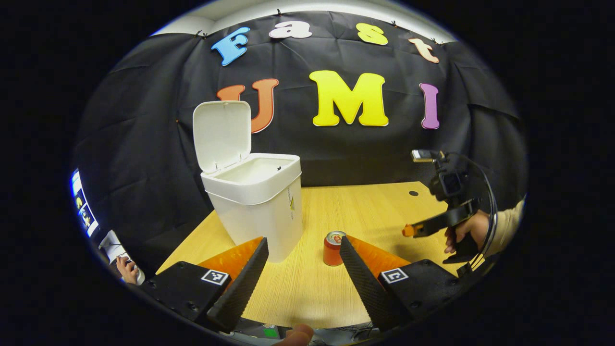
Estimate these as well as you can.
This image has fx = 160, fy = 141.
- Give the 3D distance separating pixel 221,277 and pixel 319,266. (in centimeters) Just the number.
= 35.7
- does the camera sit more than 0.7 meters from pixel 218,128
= no
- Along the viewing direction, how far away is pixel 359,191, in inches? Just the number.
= 28.1
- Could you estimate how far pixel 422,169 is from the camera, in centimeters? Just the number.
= 68.5
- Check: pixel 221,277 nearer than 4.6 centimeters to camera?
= no
